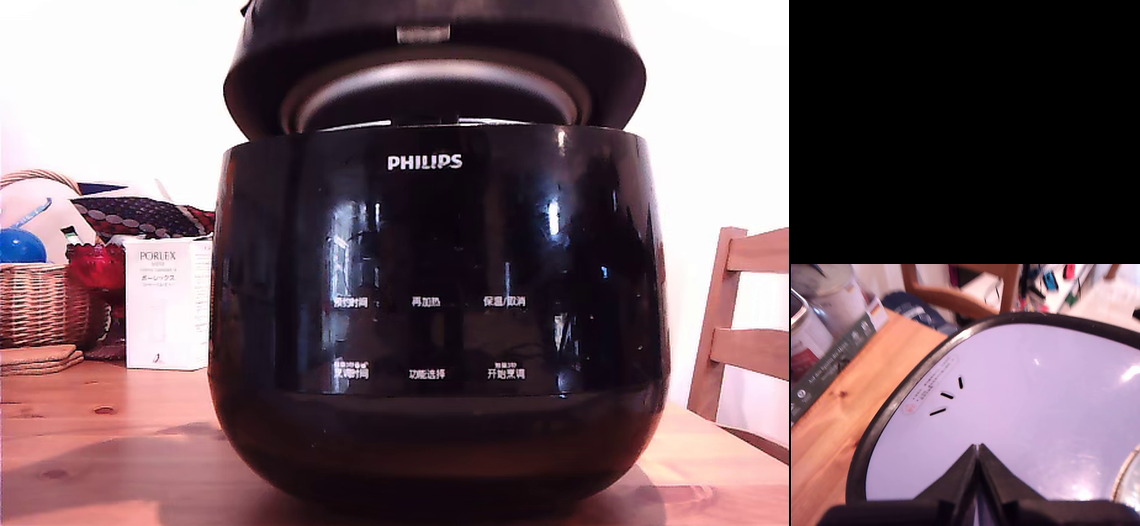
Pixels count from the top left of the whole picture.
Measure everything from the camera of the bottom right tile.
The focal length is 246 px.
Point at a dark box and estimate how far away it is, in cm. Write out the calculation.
Pixel: (832, 359)
Edges: (820, 358), (837, 374)
Apparent span = √((837 − 820)² + (374 − 358)²) = 23 px
Real span ≈ 4.1 cm
Distance = focal length × real span / apparent span = 246 × 4.1 / 23 = 43.9 cm
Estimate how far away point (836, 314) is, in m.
0.410
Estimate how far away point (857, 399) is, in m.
0.423
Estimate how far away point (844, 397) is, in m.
0.426
